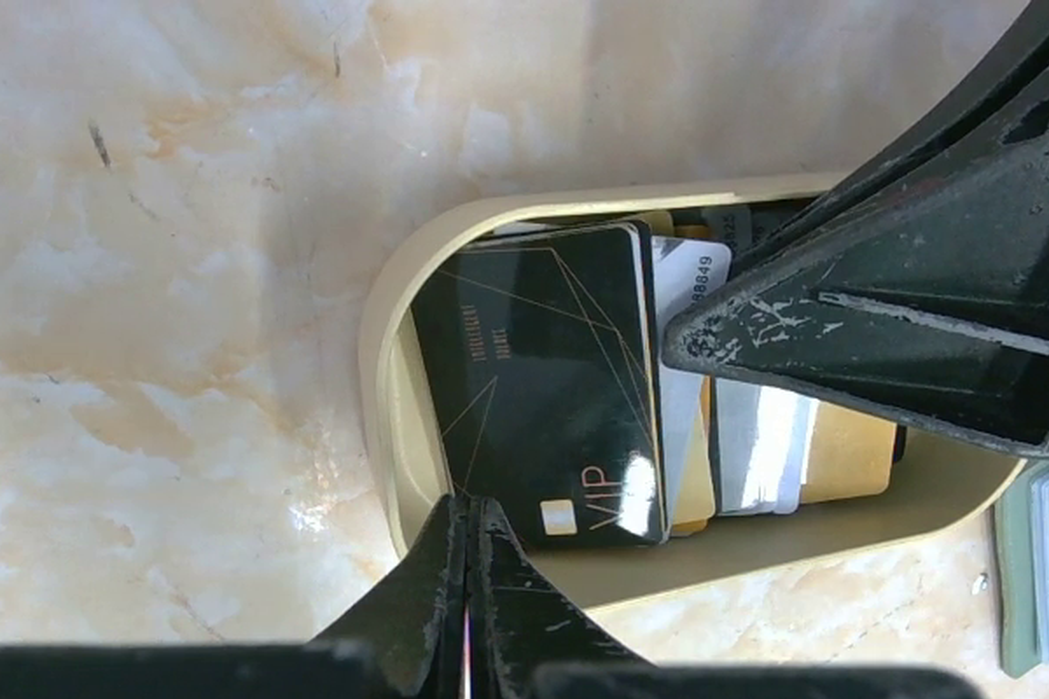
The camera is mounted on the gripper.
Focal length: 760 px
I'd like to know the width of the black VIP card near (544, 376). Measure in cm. 5.5
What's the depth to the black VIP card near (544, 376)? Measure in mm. 184
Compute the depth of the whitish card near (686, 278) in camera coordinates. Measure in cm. 17.3
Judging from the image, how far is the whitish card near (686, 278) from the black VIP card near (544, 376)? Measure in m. 0.040
